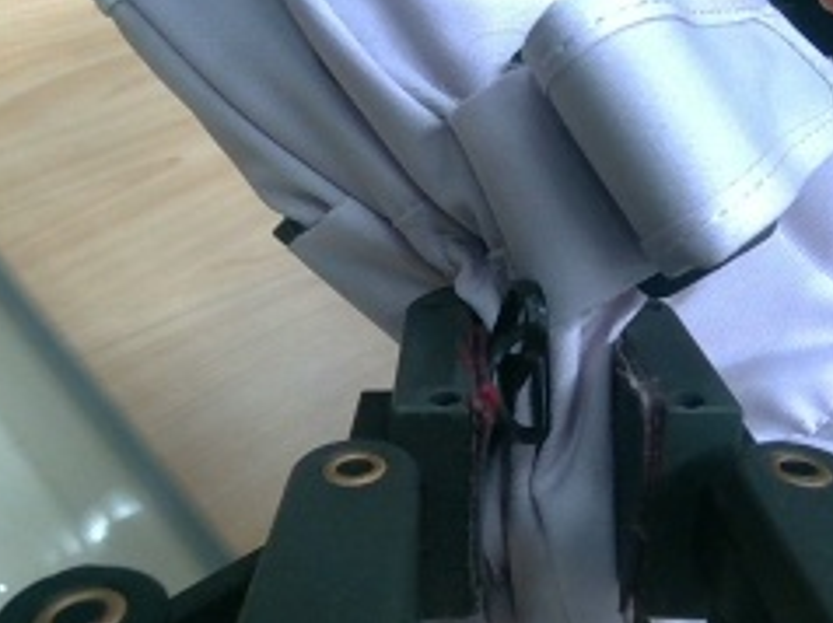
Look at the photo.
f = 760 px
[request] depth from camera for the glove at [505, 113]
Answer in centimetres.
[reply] The camera is 8.8 centimetres from the glove at [505, 113].
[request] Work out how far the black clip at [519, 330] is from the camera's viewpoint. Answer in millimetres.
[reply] About 89 millimetres from the camera.
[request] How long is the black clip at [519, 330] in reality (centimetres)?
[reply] Estimated 1.9 centimetres.
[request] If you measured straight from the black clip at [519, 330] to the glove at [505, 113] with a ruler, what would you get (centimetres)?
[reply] They're about 2.5 centimetres apart.
